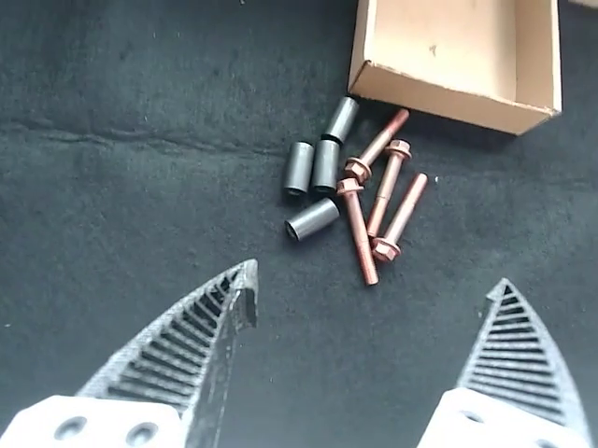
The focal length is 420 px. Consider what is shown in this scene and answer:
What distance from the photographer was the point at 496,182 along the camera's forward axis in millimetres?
345

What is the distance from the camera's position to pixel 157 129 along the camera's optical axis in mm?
304

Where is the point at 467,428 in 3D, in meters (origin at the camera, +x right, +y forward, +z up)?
(0.030, 0.073, -0.036)

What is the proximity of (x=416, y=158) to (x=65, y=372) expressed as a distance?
285 millimetres

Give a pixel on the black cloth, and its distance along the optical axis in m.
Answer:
(140, 140), 0.299 m

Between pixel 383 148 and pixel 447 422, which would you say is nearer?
pixel 447 422

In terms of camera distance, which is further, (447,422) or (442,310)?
(442,310)

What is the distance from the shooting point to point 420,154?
13.39 inches

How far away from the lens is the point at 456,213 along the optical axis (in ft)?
1.087

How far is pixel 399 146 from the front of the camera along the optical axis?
0.316 metres

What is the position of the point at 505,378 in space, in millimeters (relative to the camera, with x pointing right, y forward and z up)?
(43, 86, -32)

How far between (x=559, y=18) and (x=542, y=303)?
274mm

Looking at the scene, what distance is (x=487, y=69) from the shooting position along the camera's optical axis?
14.06 inches

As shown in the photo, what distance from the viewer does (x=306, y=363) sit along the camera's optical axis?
279 mm

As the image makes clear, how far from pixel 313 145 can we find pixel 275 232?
0.077m

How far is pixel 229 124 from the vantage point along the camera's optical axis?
1.040 feet

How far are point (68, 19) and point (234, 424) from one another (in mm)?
306
